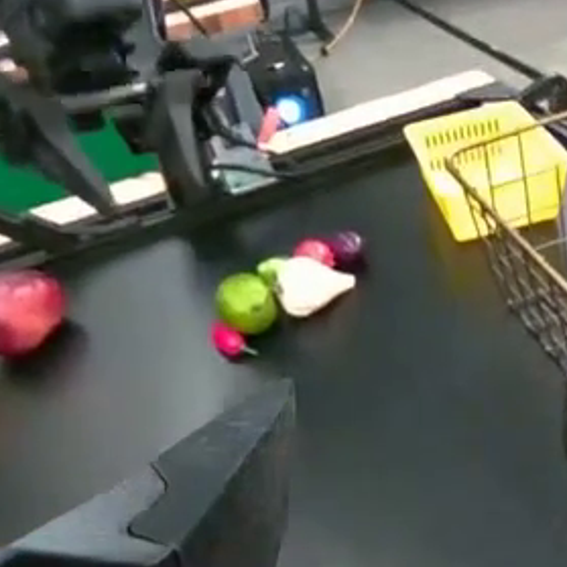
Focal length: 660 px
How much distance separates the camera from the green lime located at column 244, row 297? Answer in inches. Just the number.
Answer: 19.7
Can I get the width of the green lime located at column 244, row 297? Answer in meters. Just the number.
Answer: 0.043
